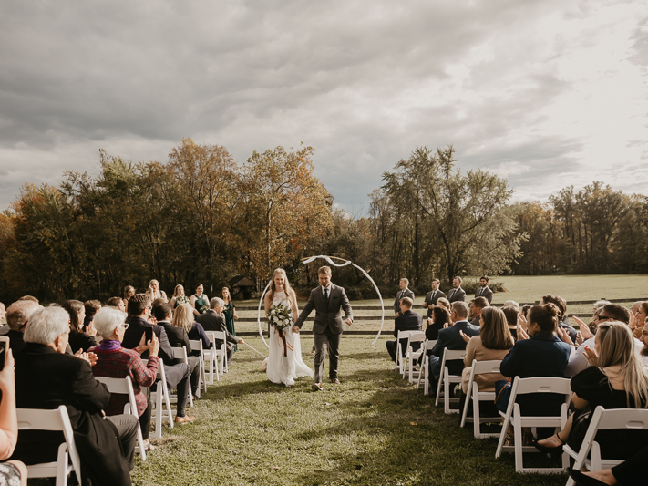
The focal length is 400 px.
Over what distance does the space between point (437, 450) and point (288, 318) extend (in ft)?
13.0

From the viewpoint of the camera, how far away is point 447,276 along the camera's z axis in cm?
3892

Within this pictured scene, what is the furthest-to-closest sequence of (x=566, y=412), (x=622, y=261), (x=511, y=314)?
(x=622, y=261) > (x=511, y=314) > (x=566, y=412)

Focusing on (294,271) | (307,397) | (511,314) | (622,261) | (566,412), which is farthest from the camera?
(622,261)

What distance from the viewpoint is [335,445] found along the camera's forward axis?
4.96m

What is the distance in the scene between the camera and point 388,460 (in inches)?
179

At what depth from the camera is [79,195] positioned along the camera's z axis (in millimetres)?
37038

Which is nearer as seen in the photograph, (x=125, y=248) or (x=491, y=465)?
(x=491, y=465)

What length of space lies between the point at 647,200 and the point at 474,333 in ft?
239

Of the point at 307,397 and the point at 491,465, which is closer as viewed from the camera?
the point at 491,465

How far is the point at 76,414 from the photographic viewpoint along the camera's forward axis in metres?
3.09

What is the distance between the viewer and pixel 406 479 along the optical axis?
4.10m

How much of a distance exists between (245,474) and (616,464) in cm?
335

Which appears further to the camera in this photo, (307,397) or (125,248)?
(125,248)

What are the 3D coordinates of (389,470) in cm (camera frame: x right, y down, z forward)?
(69, 241, 430)

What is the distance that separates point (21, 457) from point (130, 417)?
0.95 meters

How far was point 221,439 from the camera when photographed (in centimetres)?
516

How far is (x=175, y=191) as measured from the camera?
1437 inches

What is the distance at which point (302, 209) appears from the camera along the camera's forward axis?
112ft

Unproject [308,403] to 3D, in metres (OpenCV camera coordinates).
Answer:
(-0.26, 2.67, 6.73)

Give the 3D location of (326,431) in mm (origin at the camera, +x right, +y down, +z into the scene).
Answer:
(32, 2525, 5418)

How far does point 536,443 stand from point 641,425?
1.73 metres

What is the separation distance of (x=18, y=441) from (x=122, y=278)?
37.6 meters
